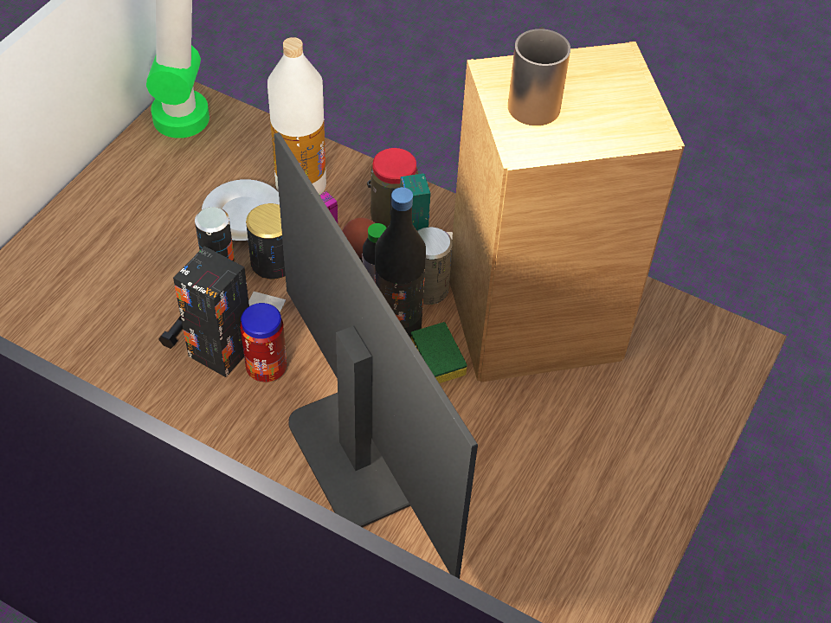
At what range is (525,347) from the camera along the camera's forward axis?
1.853m

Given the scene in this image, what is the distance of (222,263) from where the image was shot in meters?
1.781

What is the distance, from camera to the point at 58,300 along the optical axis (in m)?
1.975

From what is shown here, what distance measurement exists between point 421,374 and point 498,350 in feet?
1.446

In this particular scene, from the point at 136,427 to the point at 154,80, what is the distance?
89.3 cm

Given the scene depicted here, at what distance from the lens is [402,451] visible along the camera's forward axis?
5.298ft

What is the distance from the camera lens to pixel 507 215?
1.605 metres

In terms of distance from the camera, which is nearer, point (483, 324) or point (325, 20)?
point (483, 324)

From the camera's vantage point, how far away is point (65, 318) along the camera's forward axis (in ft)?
6.409

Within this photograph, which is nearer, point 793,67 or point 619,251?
point 619,251

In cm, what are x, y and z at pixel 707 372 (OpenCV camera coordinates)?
(45.8, 9.6, 192.9)

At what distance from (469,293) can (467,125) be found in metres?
0.278

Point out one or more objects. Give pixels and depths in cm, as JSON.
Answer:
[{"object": "bottle", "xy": [402, 263], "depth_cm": 179.3}, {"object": "mug", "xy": [538, 80], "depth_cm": 152.6}]

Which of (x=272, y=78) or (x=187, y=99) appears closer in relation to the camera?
(x=272, y=78)

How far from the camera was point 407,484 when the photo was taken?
1655mm

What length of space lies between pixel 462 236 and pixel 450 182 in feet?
4.001

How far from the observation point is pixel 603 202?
1622 millimetres

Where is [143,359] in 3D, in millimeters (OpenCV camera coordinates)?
(-422, 75, 1910)
